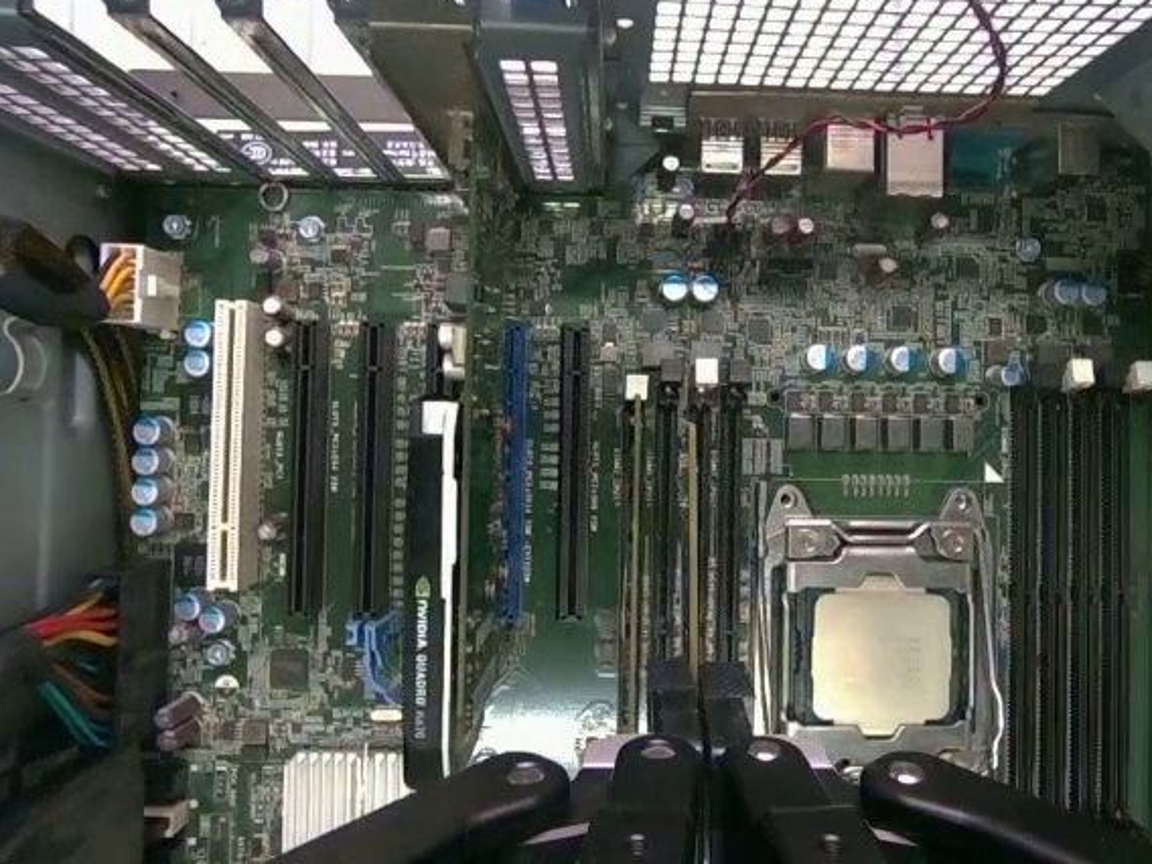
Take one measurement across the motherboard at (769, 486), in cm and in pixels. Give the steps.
Real span ~ 31.2 cm
Opposite edges: (136, 521), (1138, 466)
Span in the image = sqrt((1138 - 136)**2 + (521 - 466)**2) = 1004 px
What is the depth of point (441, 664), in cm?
18.1
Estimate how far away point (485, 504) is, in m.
0.201
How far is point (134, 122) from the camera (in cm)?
19.9
